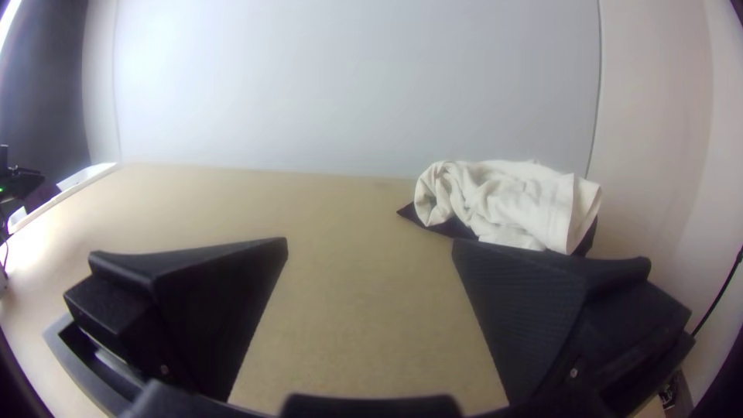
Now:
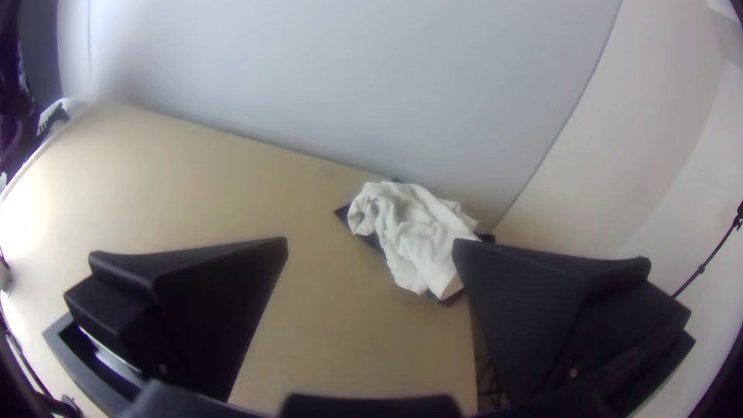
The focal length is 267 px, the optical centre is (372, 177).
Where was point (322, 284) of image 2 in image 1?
[398, 286]
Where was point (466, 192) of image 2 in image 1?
hidden
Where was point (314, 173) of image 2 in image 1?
[365, 188]
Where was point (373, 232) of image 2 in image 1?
[451, 214]
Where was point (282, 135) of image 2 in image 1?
[322, 172]
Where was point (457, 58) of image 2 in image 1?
[478, 43]
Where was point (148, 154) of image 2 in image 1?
[175, 193]
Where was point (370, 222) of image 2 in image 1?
[444, 201]
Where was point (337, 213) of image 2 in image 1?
[401, 213]
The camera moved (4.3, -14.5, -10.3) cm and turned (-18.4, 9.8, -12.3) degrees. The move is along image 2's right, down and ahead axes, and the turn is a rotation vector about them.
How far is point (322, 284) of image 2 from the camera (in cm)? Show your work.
Match in image 1: (398, 286)
Lens distortion: too large to triangulate
Estimated depth ≈ 39.4 cm
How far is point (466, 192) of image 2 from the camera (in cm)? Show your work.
Match in image 1: hidden, so can't triangulate
Estimated depth ≈ 80.7 cm
